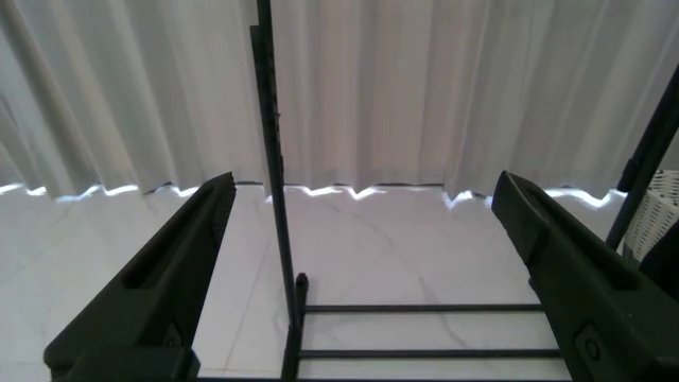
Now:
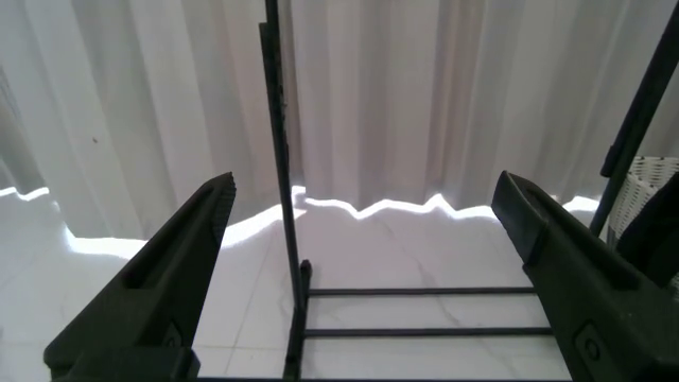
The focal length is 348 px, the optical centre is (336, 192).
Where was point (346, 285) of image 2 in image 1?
[344, 301]
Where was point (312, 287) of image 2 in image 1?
[308, 302]
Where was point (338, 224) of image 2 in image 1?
[337, 234]
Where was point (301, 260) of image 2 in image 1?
[297, 274]
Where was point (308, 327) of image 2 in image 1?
[303, 347]
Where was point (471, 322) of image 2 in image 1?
[476, 342]
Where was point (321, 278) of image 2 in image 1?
[318, 293]
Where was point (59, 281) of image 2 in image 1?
[43, 295]
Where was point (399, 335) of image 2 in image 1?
[400, 357]
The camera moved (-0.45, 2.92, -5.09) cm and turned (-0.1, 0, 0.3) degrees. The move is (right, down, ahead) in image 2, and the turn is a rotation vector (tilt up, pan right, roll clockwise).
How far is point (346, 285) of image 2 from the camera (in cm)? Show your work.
In image 1: (344, 301)
Lens distortion: small
Corrected for the turn = (344, 301) rotated by (0.1, 0, -0.3) degrees = (345, 300)
Parallax in y = 300 − 285 = 15 px
Pixels from centre = 300 − 192 = 108 px
Depth = (focal length × move down − pixels from centre × move ahead) ÷ parallax = (348 × 2.92 − 108 × (-5.09)) ÷ 15 = (1016.16 − (-549.72)) ÷ 15 = 1565.88 ÷ 15 = 104.4 cm
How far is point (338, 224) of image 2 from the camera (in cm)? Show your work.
In image 1: (337, 234)
Lens distortion: small
Corrected for the turn = (337, 234) rotated by (0.1, 0, -0.3) degrees = (337, 233)
Parallax in y = 233 − 224 = 9 px, too small to triangulate
Depth by eye ≈ 131.0 cm
